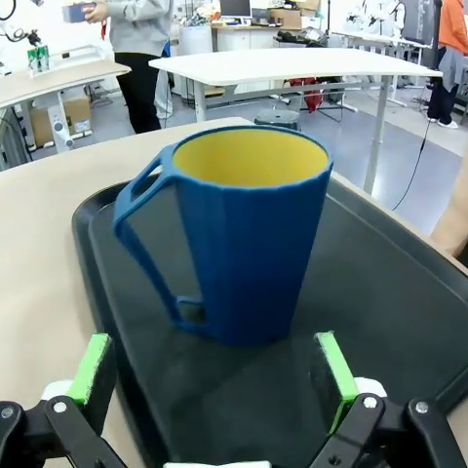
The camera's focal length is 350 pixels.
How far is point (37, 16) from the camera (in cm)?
266.3
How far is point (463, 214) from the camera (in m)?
0.385
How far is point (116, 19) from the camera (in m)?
1.316
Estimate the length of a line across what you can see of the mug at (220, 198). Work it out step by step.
Real span ≈ 13.2 cm
Edges: (185, 330), (241, 126)
Span in pixels = √((241 - 185)² + (330 - 126)²) = 212 px
